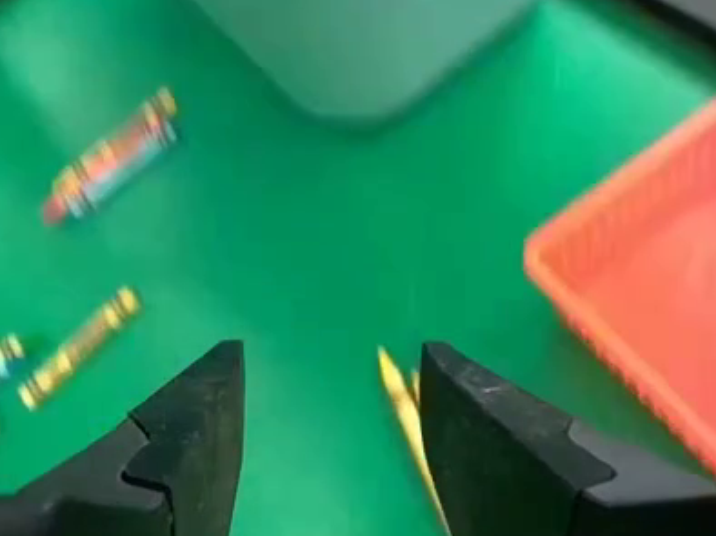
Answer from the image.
1. Tell me the sideways distance I'd have to cover to line up with the orange tray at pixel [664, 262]. A rough figure will do.
14 cm right
2. Approach-axis distance from fingertips to the orange tray, please. A rough figure will do.
13 cm
